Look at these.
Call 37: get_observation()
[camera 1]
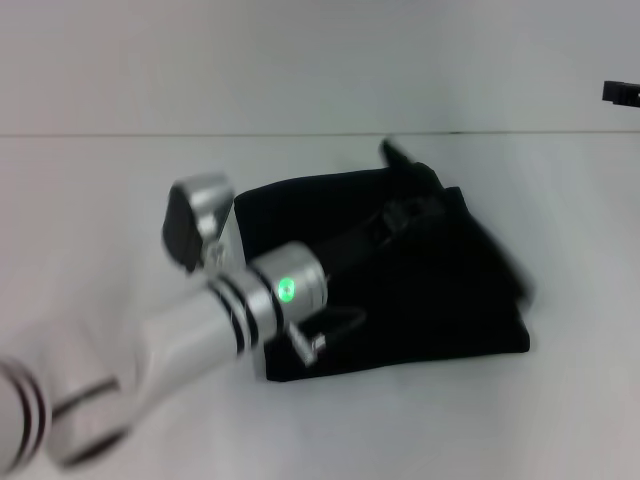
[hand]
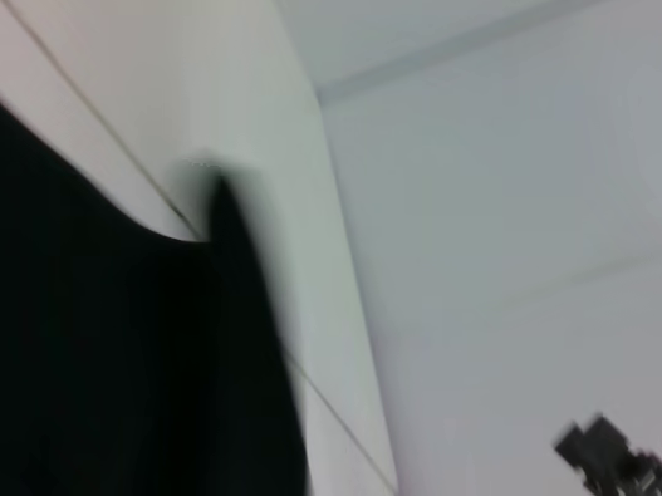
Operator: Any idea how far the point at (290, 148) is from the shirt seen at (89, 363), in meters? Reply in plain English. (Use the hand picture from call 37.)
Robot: Close to 0.518 m.
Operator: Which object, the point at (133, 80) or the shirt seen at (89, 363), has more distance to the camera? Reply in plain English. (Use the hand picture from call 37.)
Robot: The point at (133, 80) sits farther back.
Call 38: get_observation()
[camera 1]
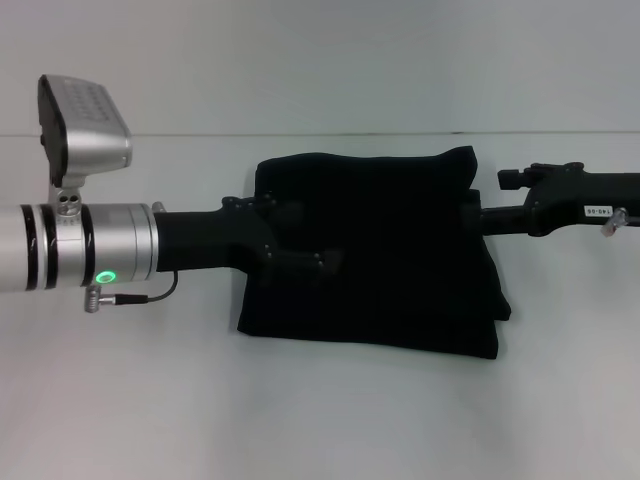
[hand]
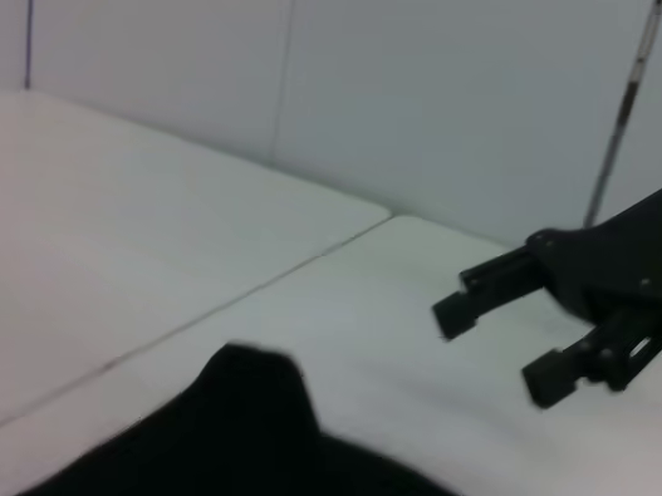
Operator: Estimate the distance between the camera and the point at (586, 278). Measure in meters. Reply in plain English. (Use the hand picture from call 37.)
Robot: Depth: 0.796 m.
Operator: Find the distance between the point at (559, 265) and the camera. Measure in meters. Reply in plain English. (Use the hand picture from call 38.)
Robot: Roughly 0.378 m.
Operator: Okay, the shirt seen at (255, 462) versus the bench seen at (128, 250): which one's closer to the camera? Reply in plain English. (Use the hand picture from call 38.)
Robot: The nearer one is the shirt.
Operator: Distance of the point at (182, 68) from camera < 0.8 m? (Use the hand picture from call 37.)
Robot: yes
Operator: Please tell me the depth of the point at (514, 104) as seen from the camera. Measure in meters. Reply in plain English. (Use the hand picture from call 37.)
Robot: It's about 0.931 m away.
